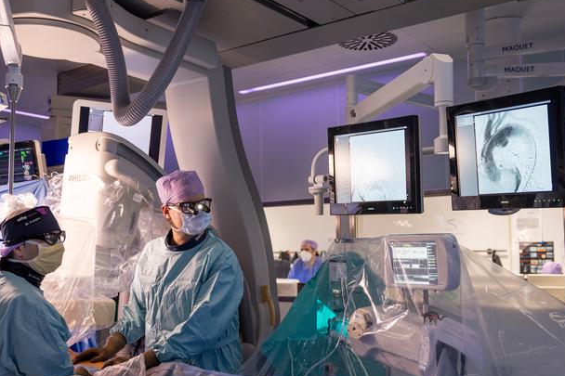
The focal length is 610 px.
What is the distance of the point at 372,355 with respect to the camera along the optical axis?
221 centimetres

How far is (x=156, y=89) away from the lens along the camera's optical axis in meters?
2.22

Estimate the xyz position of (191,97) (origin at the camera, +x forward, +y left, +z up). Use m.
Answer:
(2.96, 0.43, 0.43)

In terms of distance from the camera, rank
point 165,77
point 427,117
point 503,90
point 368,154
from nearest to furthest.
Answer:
1. point 165,77
2. point 368,154
3. point 503,90
4. point 427,117

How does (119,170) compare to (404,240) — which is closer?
(404,240)

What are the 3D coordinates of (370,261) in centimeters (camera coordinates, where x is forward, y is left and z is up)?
(245, -35, -30)

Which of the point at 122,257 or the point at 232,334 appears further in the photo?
the point at 122,257

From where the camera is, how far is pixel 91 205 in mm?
2918

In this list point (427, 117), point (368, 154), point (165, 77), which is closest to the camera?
point (165, 77)

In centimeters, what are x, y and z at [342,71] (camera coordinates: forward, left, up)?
(627, -61, 119)

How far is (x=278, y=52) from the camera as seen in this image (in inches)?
113

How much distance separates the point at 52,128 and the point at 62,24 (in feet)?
10.4

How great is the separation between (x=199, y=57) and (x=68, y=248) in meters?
1.02

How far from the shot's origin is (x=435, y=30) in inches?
195

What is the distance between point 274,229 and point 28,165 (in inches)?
176

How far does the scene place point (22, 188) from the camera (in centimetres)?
318

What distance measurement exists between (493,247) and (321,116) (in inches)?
96.6

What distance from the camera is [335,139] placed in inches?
110

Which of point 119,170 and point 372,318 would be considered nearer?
point 372,318

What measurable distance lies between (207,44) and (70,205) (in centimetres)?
102

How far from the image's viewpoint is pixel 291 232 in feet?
25.5

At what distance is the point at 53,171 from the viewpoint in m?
3.95

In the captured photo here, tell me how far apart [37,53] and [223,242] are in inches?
42.7
